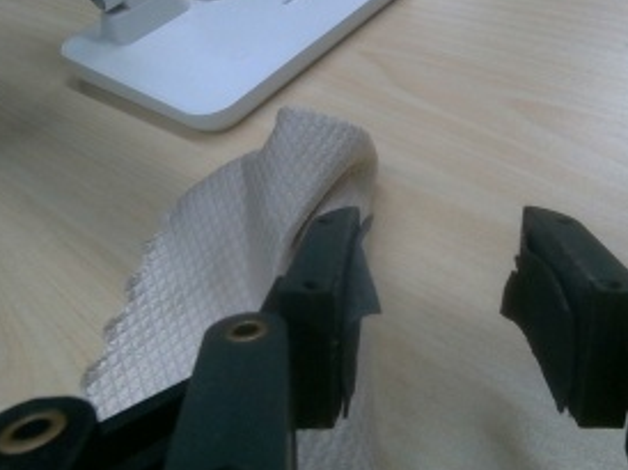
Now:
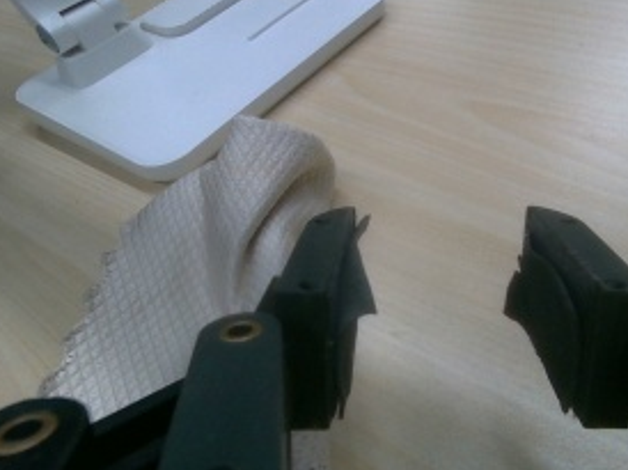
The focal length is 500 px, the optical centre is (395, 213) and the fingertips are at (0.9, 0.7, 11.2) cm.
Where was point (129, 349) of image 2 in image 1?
[169, 340]
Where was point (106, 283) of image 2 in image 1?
[147, 271]
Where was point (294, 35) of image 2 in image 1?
[326, 6]
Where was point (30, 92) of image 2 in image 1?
[75, 48]
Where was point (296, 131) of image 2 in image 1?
[345, 124]
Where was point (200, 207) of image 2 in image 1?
[243, 198]
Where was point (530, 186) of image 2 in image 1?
[565, 186]
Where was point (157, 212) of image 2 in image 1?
[198, 200]
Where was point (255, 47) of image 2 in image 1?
[289, 10]
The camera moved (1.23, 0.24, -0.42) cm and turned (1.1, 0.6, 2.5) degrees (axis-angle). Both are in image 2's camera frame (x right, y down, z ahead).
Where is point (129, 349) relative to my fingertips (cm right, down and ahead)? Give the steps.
Match in image 1: (169, 340)
Lens distortion: small
With the camera's turn undone = (169, 340) rotated by (-1.1, -0.6, -2.5) degrees = (167, 361)
Parallax in x = 167 − 129 = 38 px
Pixels from centre = 167 − 395 = -228 px
Depth = (focal length × move right − pixels from centre × move ahead) ÷ parallax = (500 × 1.23 − (-228) × (-0.42)) ÷ 38 = (615 − 95.76) ÷ 38 = 519.24 ÷ 38 = 13.7 cm
Right of the camera = (x − centre x) × depth ÷ focal length = (129 − 395) × 13.7 ÷ 500 = -7.3 cm
Down from the camera = (y − centre y) × depth ÷ focal length = (349 − 213) × 13.7 ÷ 500 = 3.7 cm
Offset = (right, down, depth) − fingertips = (-7.3, 3.7, 13.7) − (0.9, 0.7, 11.2) = (-8.2, 3.0, 2.5) cm
Between the fingers? no
